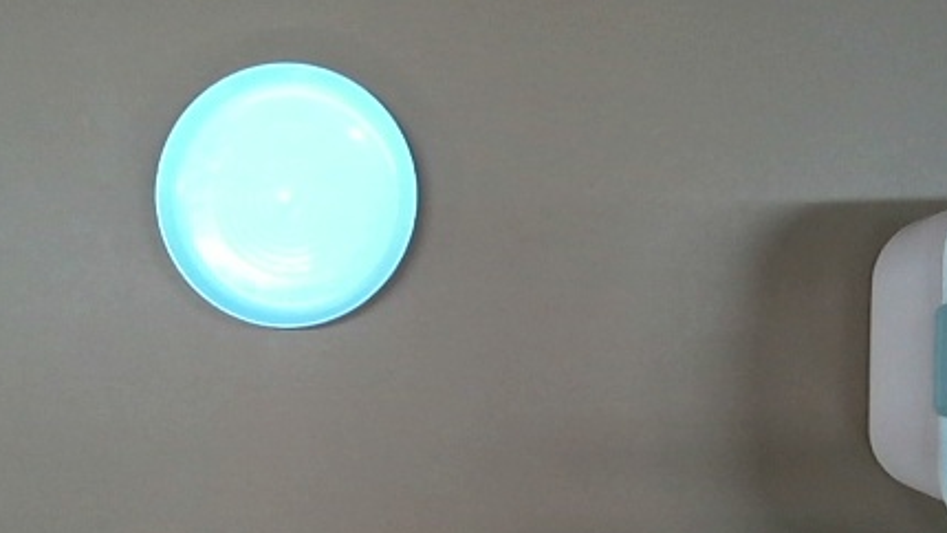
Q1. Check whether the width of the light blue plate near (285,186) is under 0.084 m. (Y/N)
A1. N

